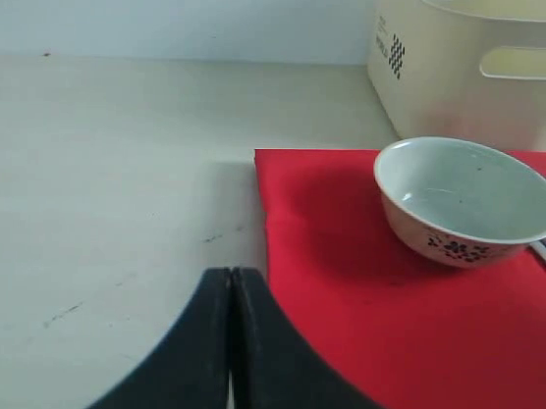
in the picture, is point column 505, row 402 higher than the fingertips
No.

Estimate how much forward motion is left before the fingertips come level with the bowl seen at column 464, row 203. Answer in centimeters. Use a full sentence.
Counting only the direction the gripper points, the bowl seen at column 464, row 203 is ahead of the jaw tips by 26.1 centimeters.

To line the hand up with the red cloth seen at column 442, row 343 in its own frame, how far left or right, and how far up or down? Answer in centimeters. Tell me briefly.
Go 13.0 centimeters right and 13.4 centimeters down.

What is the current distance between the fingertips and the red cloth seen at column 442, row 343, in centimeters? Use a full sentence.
The straight-line distance between the gripper tips and the red cloth seen at column 442, row 343 is 23.7 centimeters.

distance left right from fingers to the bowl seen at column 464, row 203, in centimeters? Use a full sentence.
Lining my fingers up with the bowl seen at column 464, row 203 takes a sideways move of 18.8 centimeters right.

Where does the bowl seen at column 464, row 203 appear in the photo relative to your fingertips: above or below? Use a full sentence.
In the photo, the bowl seen at column 464, row 203 is above the fingertips.

